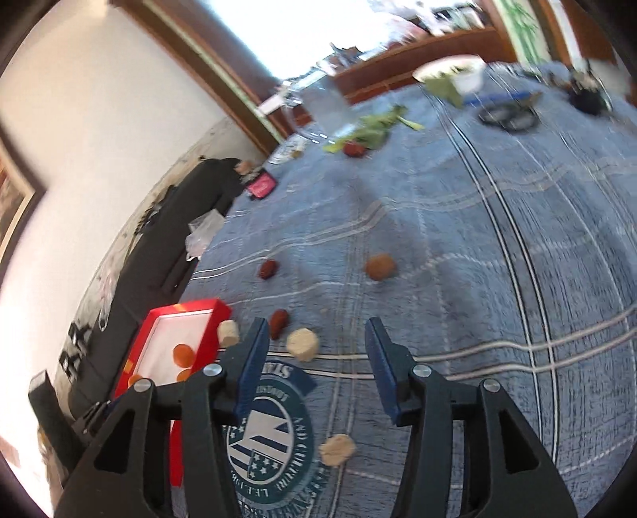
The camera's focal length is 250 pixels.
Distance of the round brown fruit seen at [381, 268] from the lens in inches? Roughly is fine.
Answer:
8 inches
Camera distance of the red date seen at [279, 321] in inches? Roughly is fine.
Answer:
9 inches
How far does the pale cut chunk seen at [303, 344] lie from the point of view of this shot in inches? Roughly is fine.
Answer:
8 inches
